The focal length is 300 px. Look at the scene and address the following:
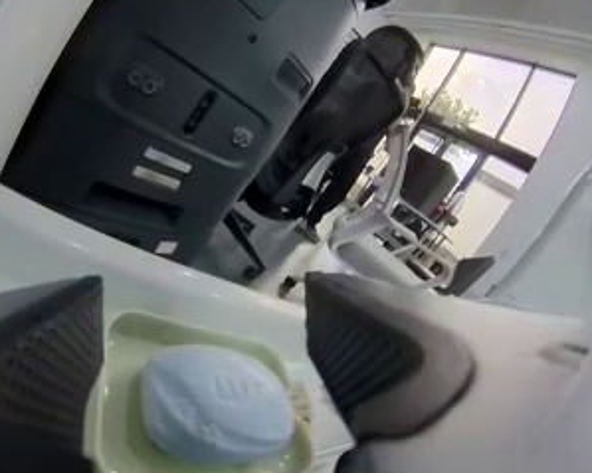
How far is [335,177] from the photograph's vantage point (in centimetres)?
129.0

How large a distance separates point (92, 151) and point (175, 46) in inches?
8.25

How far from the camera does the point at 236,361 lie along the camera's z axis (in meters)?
0.166

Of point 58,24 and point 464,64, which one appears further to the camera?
point 464,64

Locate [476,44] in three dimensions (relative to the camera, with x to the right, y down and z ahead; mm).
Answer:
(3982, -3524, 5201)

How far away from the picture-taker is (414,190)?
267.7 centimetres

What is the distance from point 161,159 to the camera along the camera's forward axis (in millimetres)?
453

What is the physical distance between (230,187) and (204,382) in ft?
1.723

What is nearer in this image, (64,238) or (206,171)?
(64,238)

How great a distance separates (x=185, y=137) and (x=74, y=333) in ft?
1.475

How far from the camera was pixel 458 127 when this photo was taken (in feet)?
18.302

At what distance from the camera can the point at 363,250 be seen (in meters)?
1.171

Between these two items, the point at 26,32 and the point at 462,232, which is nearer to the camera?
the point at 26,32

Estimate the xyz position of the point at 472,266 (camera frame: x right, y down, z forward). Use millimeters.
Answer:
(1226, 256, 2146)

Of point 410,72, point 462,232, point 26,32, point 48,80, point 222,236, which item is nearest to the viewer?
point 26,32

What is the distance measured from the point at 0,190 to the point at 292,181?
102.1cm

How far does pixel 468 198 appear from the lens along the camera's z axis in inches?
208.10

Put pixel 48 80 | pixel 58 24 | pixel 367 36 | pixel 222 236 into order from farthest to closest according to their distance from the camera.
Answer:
pixel 222 236 > pixel 367 36 > pixel 48 80 > pixel 58 24

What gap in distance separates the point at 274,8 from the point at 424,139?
654.6 centimetres

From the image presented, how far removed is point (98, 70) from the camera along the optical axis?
0.298 metres

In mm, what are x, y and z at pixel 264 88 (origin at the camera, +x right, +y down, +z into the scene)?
(-48, -264, 493)

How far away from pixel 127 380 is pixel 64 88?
39.1cm

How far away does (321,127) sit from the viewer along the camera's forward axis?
1.038 m
